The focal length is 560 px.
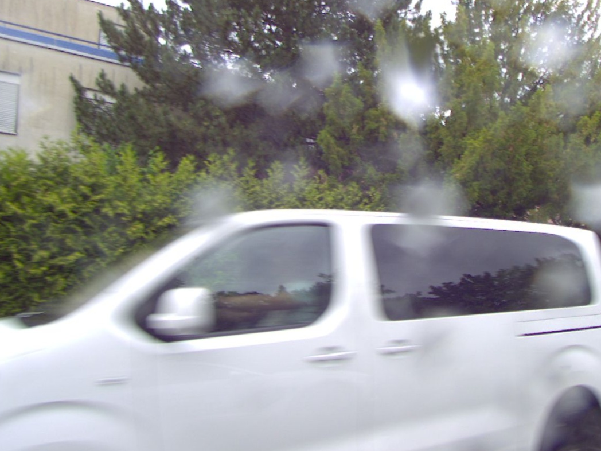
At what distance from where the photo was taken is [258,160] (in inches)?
488

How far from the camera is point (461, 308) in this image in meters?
3.28

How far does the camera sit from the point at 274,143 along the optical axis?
14449 millimetres

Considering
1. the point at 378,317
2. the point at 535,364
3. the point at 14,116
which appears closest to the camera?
the point at 378,317

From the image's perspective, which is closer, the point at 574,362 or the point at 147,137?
the point at 574,362

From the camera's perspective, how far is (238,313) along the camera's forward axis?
279 centimetres

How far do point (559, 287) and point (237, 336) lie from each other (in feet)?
8.04

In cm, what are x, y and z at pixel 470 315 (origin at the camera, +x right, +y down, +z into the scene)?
(105, 53, 342)

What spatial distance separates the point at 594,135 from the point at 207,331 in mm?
9917

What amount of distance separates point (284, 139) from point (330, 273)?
1112cm

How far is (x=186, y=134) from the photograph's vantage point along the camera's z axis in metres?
13.5

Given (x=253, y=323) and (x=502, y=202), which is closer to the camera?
(x=253, y=323)

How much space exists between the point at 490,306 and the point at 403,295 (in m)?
0.60

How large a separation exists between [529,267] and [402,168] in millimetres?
8802

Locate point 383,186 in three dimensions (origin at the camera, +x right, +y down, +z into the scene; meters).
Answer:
(1.75, -0.78, 11.89)

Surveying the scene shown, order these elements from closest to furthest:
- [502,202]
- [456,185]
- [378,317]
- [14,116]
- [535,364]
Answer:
[378,317]
[535,364]
[456,185]
[502,202]
[14,116]

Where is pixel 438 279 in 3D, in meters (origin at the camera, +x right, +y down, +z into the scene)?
(0.84, 0.31, 3.37)

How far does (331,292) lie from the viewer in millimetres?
3055

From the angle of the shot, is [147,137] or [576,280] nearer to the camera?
[576,280]

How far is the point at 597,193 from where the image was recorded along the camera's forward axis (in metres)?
13.6

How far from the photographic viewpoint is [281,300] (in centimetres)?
278

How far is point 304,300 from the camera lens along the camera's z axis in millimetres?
2727

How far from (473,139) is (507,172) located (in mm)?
1445
